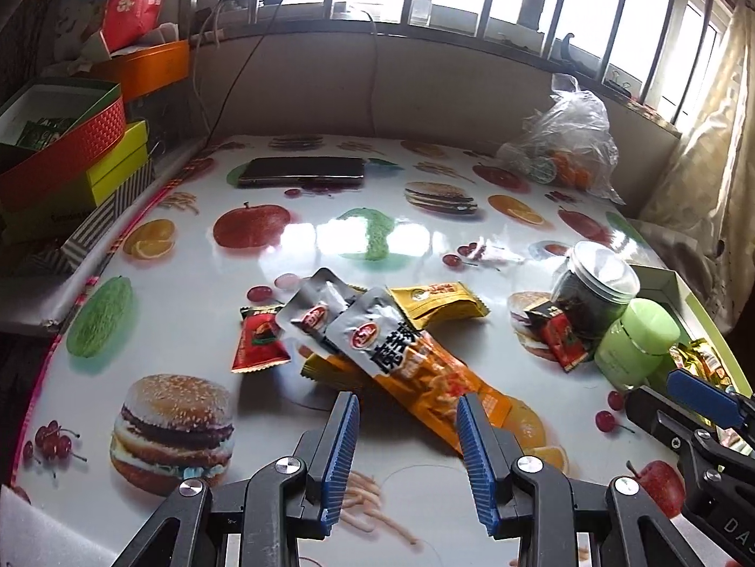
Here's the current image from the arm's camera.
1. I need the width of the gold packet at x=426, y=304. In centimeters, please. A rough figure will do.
3cm
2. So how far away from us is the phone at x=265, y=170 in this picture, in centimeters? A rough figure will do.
37cm
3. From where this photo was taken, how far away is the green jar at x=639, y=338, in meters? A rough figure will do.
0.20m
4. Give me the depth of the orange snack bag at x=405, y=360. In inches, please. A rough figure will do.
8in
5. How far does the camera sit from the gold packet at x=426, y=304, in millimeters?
227mm
